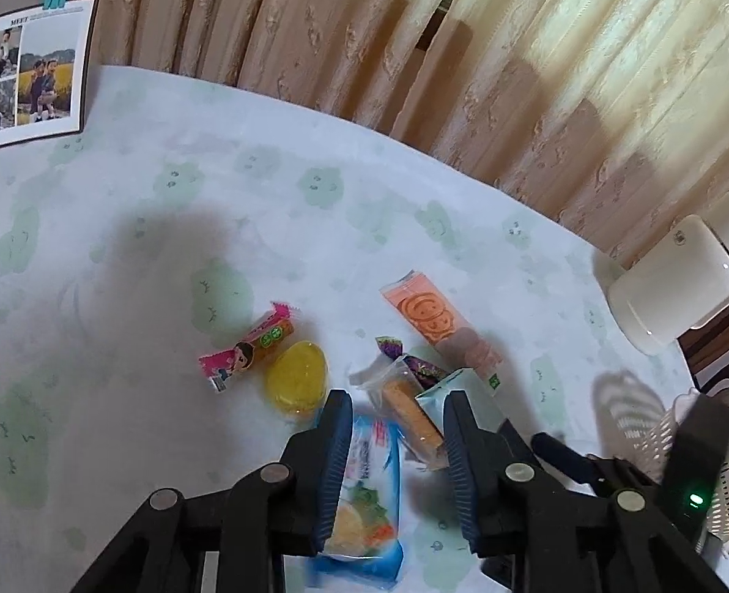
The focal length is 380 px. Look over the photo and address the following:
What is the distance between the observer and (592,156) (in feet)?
2.597

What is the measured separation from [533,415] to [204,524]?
0.904 ft

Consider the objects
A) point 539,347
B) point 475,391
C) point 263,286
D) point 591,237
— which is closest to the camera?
point 475,391

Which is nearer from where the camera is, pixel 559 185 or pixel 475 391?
pixel 475 391

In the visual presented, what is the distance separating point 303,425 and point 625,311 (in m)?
0.434

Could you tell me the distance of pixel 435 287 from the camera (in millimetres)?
303

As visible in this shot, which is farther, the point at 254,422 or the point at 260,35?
the point at 260,35

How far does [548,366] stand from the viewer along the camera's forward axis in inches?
12.46

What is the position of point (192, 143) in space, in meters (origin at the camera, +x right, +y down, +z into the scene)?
(-0.172, -0.149, 0.322)

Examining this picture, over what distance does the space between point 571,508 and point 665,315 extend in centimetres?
45.8

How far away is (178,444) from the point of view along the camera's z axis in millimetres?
174

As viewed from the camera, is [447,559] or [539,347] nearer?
[447,559]

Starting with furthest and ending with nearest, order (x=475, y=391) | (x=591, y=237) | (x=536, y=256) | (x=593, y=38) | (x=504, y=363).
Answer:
1. (x=591, y=237)
2. (x=593, y=38)
3. (x=536, y=256)
4. (x=504, y=363)
5. (x=475, y=391)

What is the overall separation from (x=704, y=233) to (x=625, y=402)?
0.231 meters

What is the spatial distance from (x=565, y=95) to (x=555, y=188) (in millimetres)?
305

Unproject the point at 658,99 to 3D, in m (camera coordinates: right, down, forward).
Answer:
(0.672, -0.475, 0.590)

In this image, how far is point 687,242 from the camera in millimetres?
328

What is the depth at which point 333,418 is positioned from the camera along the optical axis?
0.105 metres

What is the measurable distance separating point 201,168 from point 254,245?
4.10 inches

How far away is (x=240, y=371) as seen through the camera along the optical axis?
21.0 cm

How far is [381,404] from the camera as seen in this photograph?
23.3cm

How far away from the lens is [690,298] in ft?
1.113

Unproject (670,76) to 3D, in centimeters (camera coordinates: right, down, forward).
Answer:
(69.5, -52.8, 54.4)
